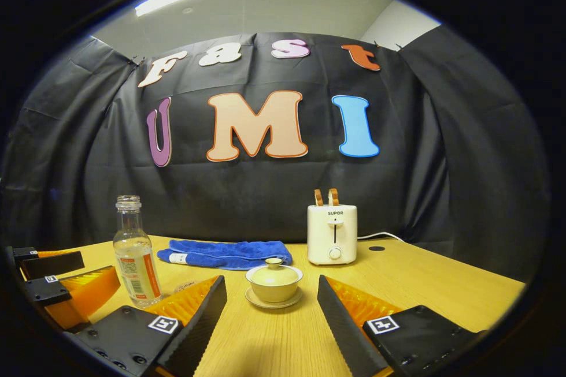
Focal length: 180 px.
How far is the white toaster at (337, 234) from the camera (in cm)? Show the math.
Actual span ≈ 12.4 cm
Opposite edges: (307, 234), (357, 234)
Span in pixels = 357 - 307 = 50 px
Depth = focal length * actual span / span in pixels = 180 * 12.4 / 50 = 44.6 cm
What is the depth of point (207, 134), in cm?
62.7
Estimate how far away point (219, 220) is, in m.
0.69
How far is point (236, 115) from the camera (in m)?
0.60
